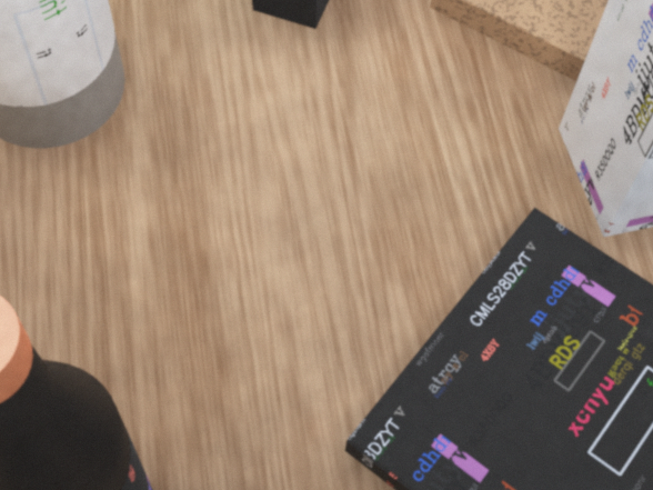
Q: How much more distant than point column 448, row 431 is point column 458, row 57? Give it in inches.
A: 4.9 inches.
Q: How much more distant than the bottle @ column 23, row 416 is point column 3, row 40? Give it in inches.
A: 7.6 inches.
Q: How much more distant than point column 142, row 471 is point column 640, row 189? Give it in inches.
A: 4.0 inches.
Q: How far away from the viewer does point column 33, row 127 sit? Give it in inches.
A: 22.7 inches.
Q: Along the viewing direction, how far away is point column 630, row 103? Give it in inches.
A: 20.2 inches.
